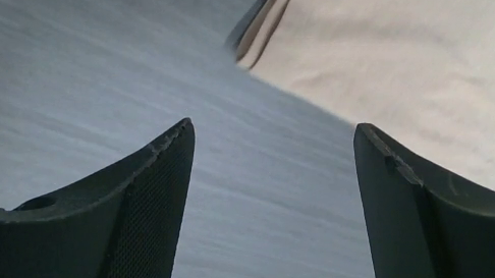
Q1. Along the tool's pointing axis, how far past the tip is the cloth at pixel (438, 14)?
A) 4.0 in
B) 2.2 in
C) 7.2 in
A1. A

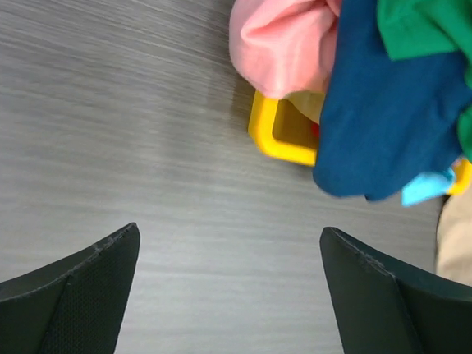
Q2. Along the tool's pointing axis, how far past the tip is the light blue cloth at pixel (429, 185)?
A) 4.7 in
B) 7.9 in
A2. A

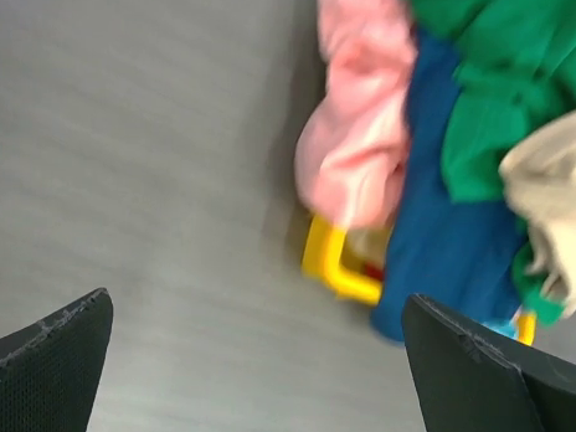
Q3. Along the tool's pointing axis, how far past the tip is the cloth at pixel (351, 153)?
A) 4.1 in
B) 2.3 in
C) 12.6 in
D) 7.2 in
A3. D

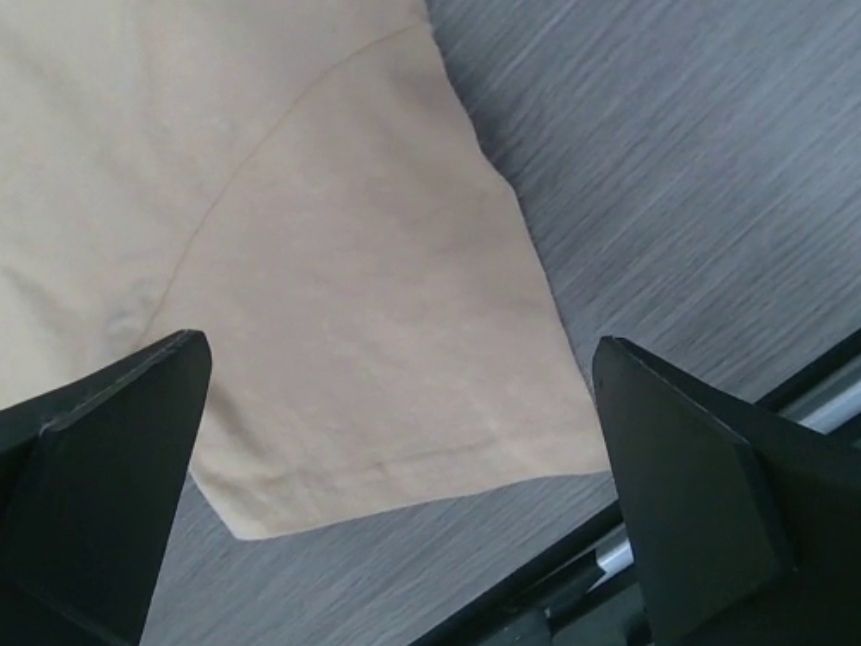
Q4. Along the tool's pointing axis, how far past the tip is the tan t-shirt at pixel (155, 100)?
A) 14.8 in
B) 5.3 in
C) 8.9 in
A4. B

